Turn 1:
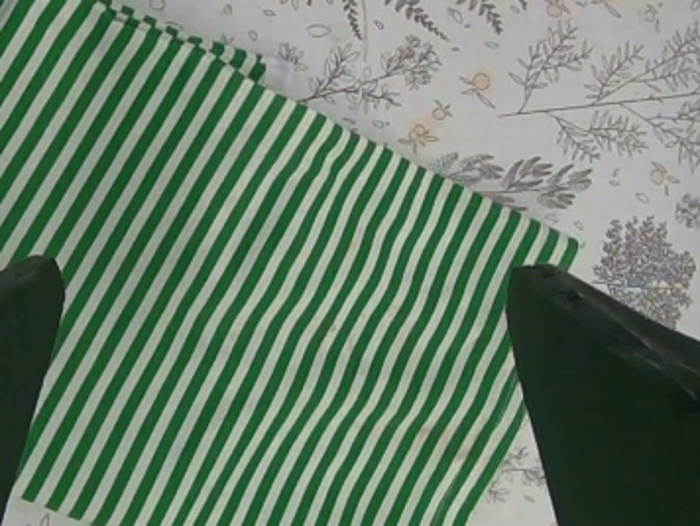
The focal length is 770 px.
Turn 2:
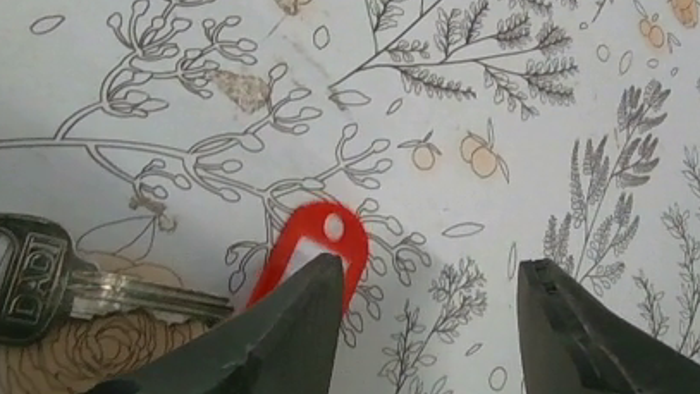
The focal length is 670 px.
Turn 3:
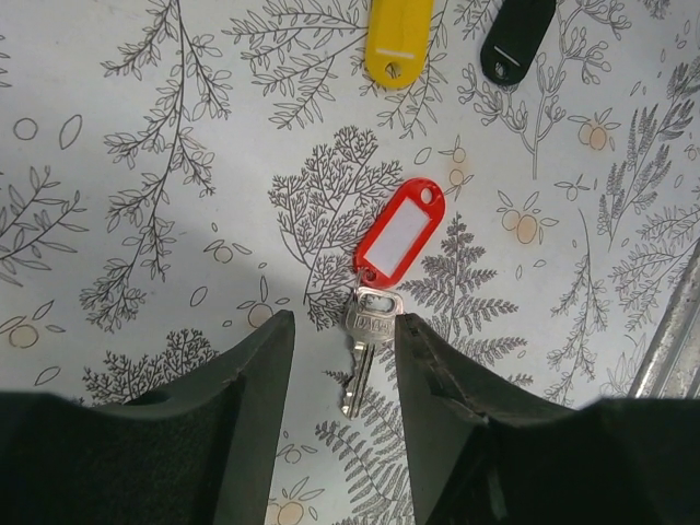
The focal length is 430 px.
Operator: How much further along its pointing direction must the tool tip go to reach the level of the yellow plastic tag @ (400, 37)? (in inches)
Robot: 3.2 in
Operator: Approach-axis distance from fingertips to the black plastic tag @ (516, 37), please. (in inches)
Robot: 4.0 in
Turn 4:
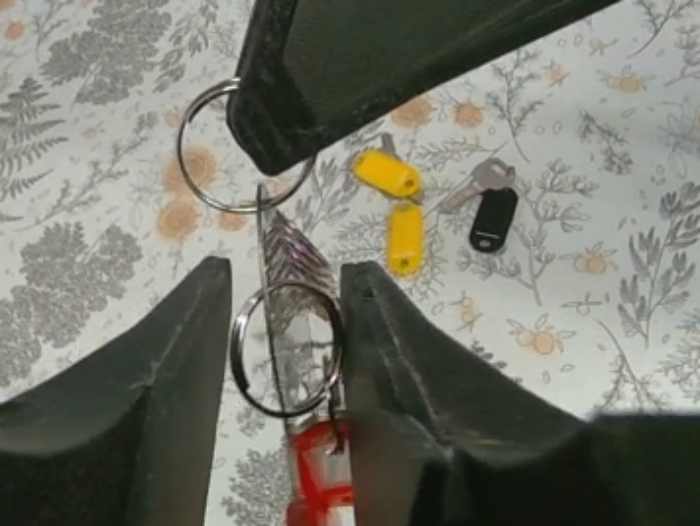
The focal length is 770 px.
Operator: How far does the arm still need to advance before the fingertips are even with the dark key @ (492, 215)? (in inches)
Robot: 7.9 in
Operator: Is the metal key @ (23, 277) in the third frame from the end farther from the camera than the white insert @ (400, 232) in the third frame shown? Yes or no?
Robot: No
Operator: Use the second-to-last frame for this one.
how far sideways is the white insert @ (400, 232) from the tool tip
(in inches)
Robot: Right: 0.9 in
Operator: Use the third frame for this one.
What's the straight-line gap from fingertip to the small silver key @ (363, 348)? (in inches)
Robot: 0.9 in
